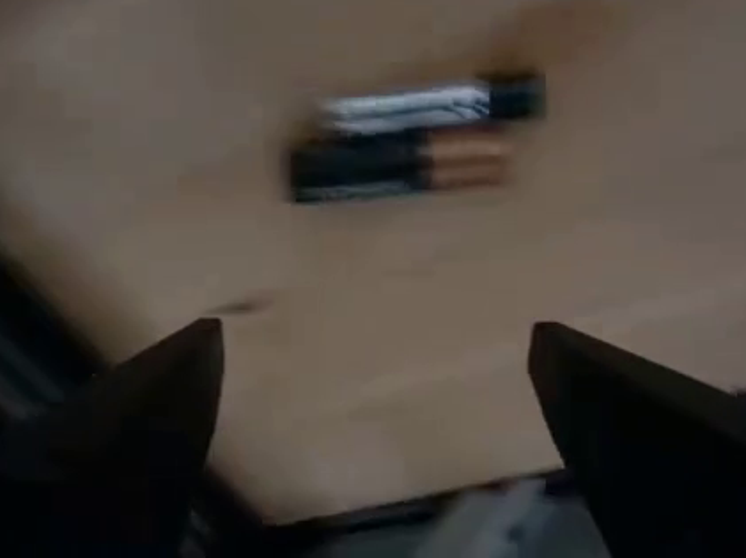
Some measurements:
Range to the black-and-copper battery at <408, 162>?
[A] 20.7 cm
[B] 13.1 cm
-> B
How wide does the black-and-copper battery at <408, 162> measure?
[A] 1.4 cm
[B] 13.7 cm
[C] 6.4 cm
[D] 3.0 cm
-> A
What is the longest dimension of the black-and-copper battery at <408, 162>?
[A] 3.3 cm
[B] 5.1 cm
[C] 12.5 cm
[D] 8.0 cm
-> B
